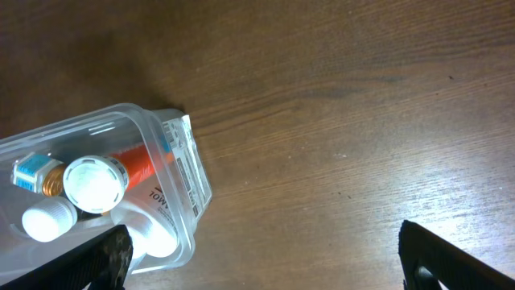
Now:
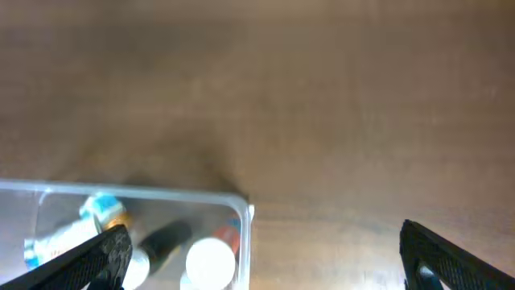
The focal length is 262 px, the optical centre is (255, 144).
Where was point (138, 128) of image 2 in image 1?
[39, 73]
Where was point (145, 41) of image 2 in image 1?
out of view
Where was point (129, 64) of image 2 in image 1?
out of view
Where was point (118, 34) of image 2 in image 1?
out of view
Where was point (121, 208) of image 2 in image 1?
[53, 162]
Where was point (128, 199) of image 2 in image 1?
[68, 152]
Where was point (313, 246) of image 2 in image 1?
[270, 136]
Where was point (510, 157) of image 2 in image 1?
out of view
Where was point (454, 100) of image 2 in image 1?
out of view
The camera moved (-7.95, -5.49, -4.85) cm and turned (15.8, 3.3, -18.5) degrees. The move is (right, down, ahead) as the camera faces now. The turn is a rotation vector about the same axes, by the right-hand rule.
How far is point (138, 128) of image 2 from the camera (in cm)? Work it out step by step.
Match in image 1: (39, 73)
Lens distortion: small
Without the rotation = (39, 73) rotated by (-15.8, -3.3, 18.5) degrees = (51, 79)
Parallax in x = 51 − 138 = -87 px
Pixels from centre = 51 − 255 = -204 px
Depth = (focal length × move right − pixels from centre × move ahead) ÷ parallax = (262 × (-7.95) − (-204) × (-4.85)) ÷ (-87) = (-2082.9 − 989.4) ÷ (-87) = -3072.3 ÷ (-87) = 35.3 cm
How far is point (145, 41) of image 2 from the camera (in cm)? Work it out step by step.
Match in image 1: out of view, so can't triangulate
Estimated depth ≈ 36.1 cm
